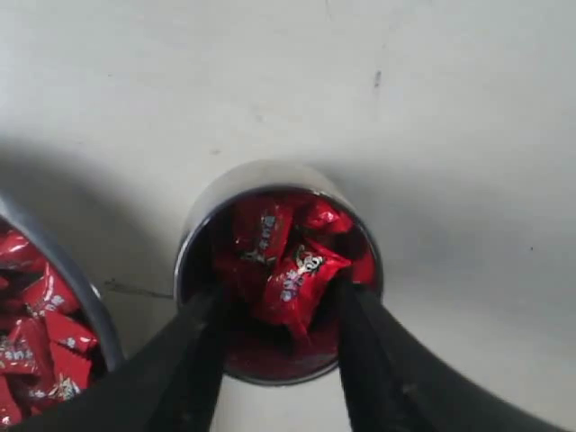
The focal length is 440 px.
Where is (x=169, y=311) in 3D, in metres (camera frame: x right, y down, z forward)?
(-0.057, 0.056, 0.217)

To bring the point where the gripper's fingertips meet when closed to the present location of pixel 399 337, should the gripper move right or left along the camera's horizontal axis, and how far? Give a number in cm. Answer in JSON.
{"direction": "right", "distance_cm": 2.3}

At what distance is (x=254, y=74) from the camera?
0.663 ft

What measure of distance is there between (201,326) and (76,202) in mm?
141

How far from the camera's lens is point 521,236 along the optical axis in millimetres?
225

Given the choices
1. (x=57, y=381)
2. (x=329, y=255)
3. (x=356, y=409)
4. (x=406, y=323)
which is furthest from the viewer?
(x=406, y=323)

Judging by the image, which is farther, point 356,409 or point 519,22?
point 519,22

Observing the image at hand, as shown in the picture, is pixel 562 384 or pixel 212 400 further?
pixel 562 384

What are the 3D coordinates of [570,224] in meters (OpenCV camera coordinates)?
(0.143, 0.014, 0.226)

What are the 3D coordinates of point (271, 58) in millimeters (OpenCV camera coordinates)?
(-7, -63, 202)

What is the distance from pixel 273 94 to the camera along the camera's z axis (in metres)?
0.204

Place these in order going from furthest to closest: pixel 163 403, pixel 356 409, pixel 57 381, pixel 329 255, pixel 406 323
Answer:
pixel 406 323 > pixel 57 381 > pixel 329 255 > pixel 356 409 > pixel 163 403

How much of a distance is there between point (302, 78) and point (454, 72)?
71 millimetres

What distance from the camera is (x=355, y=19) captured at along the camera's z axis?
0.202 m

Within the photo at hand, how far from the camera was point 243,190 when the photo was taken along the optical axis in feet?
0.446

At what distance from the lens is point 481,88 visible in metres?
0.212

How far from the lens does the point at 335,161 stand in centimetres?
21.2

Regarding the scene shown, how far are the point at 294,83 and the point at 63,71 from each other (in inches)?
4.00

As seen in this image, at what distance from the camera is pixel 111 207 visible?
0.207 metres

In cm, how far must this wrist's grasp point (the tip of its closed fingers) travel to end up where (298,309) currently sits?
5.2

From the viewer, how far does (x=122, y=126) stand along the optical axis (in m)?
0.201

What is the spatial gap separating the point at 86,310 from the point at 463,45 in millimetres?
200

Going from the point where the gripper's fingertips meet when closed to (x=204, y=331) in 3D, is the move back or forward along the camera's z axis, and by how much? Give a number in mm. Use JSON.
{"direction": "back", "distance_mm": 30}

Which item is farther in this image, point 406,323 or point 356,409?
point 406,323

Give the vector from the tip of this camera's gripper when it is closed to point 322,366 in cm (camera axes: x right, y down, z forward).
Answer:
(1.2, 2.3, 2.5)

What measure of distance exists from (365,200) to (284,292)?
68mm
